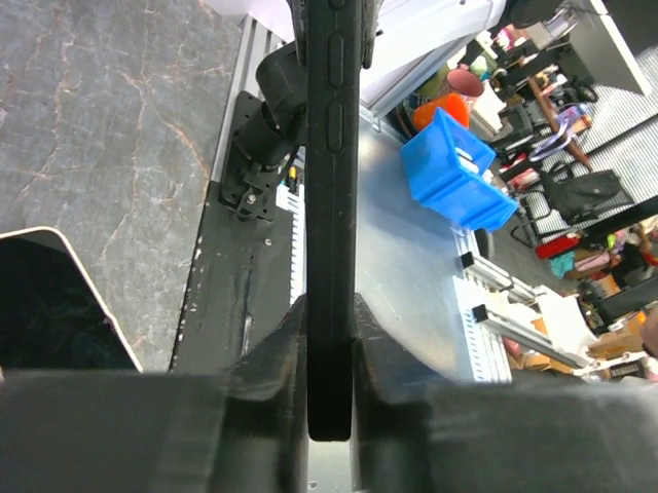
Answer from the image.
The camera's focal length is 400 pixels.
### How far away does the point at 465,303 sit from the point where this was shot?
The z-distance from the camera to the point at 465,303 is 27.9 inches.

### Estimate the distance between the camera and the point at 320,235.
The point at 320,235 lies at roughly 3.6 inches from the camera.

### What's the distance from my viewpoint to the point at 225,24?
Relative to the camera, the point at 225,24 sits at a depth of 24.1 inches.

